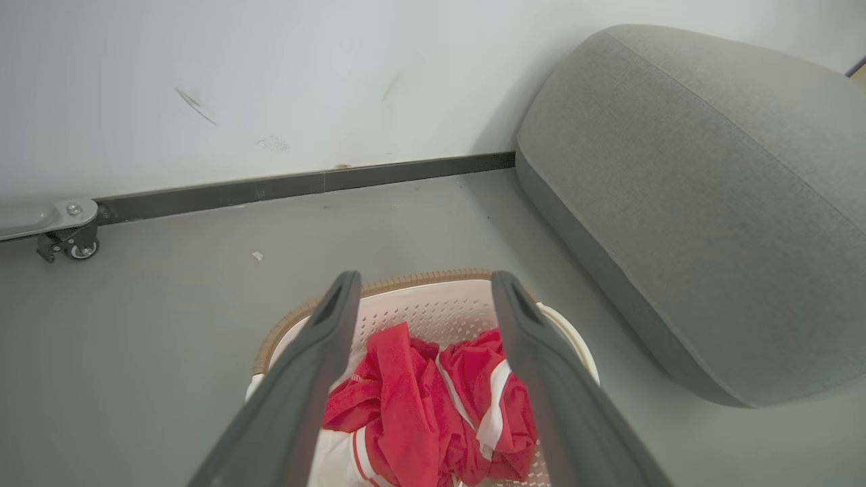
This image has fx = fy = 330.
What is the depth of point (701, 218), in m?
0.391
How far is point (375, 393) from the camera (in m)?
0.321
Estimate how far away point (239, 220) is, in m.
0.526
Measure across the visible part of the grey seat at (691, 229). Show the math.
Real size ≈ 53.3 cm
Opposite edges: (691, 32), (691, 389)
Size in the image = 389 − 32 = 357 px
